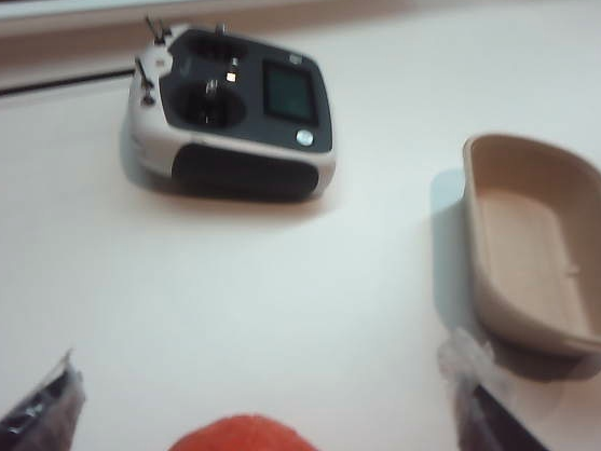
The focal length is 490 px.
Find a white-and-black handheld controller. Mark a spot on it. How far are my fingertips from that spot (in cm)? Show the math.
Where the fingertips would meet: pixel (262, 389), depth ≈ 9.5 cm
White-and-black handheld controller: pixel (230, 110), depth ≈ 34.9 cm
Ahead = object depth - fingertip depth = 34.9 - 9.5 = 25.4 cm
Right of the fingertips ≈ -4.8 cm
Down from the fingertips ≈ -9.7 cm
Distance = √(ahead² + right² + down²) = √(25.4² + (-4.8)² + (-9.7)²) = 27.6 cm
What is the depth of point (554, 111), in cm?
53.4
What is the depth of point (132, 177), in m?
0.358
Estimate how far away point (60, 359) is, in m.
0.253
